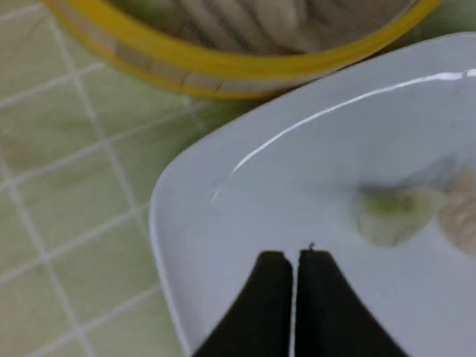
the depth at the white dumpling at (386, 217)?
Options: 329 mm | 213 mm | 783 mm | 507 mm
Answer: 329 mm
